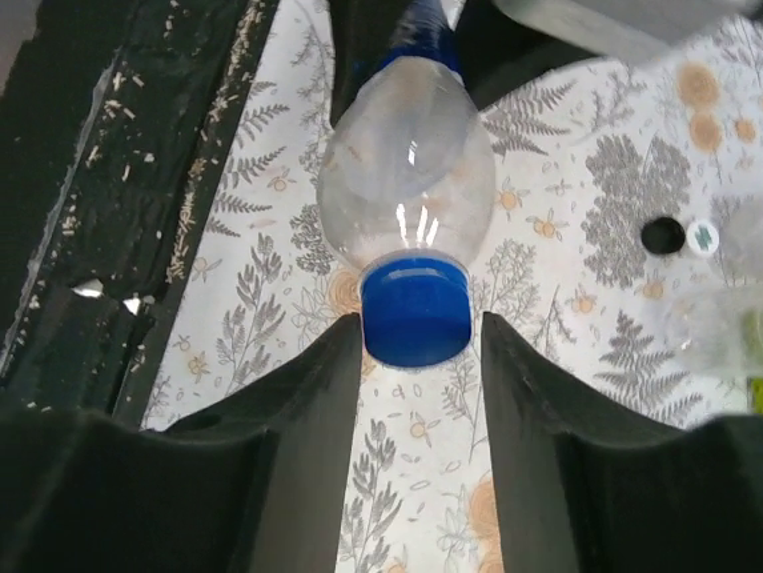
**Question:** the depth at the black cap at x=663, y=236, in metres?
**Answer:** 0.395 metres

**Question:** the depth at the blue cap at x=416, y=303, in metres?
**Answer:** 0.131 metres

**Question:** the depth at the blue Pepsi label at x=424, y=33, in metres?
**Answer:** 0.192 metres

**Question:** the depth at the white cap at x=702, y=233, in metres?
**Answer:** 0.395 metres

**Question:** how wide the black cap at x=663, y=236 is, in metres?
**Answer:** 0.032 metres

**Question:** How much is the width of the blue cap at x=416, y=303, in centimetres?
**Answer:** 2.9 centimetres

